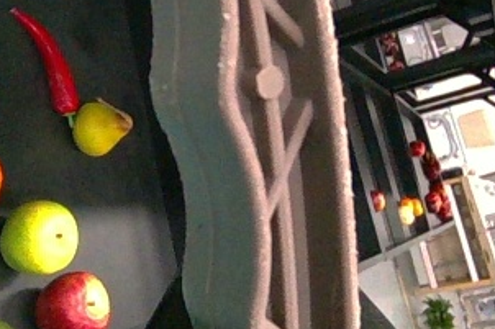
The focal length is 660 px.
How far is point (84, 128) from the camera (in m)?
0.849
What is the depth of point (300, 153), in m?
0.072
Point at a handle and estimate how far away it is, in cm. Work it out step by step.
Location: (241, 125)
Opposite edges: (160, 120), (342, 87)
Span in the image = √((342 − 160)² + (120 − 87)²) = 185 px
Real span ≈ 2.0 cm
Depth = focal length × real span ÷ span in the image = 660 × 2.0 ÷ 185 = 7.1 cm
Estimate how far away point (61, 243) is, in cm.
68.4
